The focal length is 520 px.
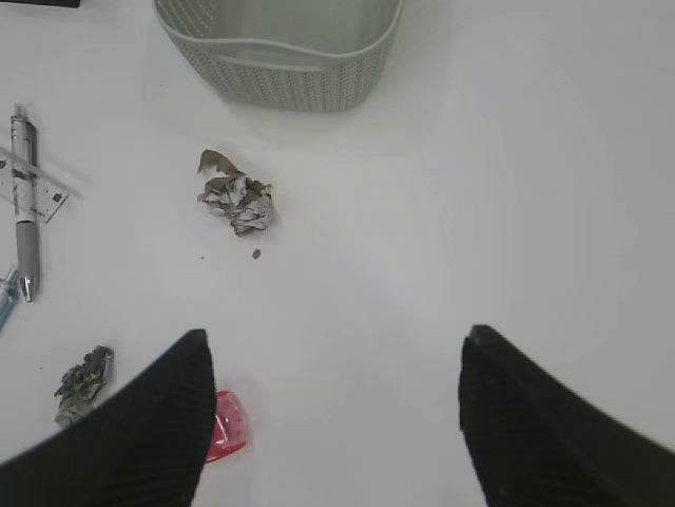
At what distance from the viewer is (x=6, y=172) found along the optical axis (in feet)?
1.22

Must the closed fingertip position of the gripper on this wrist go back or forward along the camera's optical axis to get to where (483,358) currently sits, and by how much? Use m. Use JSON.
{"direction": "back", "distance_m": 0.020}

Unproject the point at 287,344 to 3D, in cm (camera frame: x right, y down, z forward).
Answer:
(-3.5, 7.4, 34.3)

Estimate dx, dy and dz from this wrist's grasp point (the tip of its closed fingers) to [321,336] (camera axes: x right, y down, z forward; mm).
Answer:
(-11, 43, 223)

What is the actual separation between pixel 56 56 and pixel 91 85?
40 millimetres

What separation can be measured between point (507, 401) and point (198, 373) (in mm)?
59

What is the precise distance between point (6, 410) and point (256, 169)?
0.741 feet

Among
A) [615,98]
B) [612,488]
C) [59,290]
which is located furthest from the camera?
[615,98]

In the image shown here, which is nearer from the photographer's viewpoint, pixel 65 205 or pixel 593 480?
pixel 593 480

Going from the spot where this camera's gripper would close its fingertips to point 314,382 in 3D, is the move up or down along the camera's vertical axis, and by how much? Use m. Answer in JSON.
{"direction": "down", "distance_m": 0.071}

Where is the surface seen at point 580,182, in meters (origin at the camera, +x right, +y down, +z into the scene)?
(0.170, -0.036, 0.369)

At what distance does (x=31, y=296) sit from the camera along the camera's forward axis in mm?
349

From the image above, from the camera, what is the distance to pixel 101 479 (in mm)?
66

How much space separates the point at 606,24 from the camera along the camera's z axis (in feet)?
1.32

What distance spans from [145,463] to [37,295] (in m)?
0.33

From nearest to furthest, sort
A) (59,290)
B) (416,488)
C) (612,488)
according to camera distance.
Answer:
(612,488) → (416,488) → (59,290)

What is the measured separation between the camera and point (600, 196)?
36.6 centimetres

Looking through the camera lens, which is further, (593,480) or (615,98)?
(615,98)

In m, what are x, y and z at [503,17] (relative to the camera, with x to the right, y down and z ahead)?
(0.128, -0.168, 0.407)

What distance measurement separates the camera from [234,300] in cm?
35.2

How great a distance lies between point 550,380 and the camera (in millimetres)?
92

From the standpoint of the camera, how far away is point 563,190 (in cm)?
36.8

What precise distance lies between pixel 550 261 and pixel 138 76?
1.087 ft

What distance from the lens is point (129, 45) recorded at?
0.41 m

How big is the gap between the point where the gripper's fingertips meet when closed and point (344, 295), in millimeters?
230

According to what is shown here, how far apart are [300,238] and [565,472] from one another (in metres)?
0.30

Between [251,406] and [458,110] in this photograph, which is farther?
[458,110]
